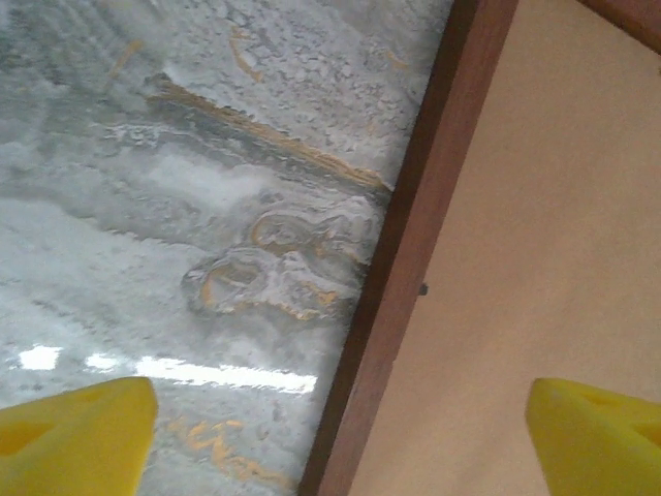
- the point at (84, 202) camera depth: 4.7 in
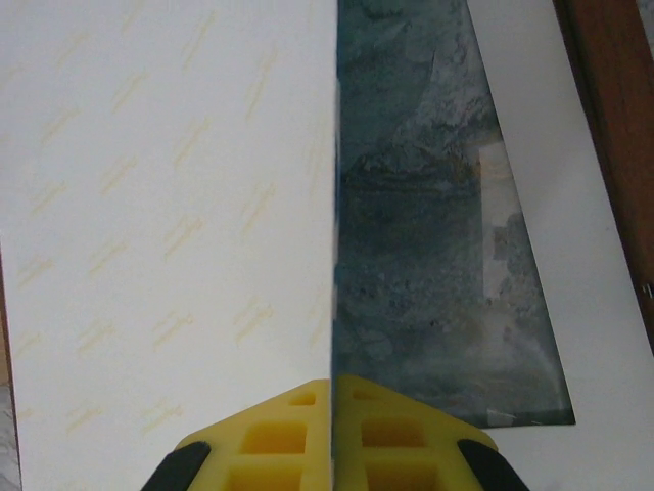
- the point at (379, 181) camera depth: 6.4 in
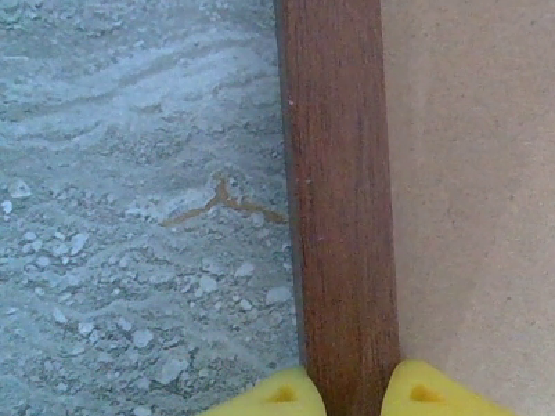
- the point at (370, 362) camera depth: 3.4 in
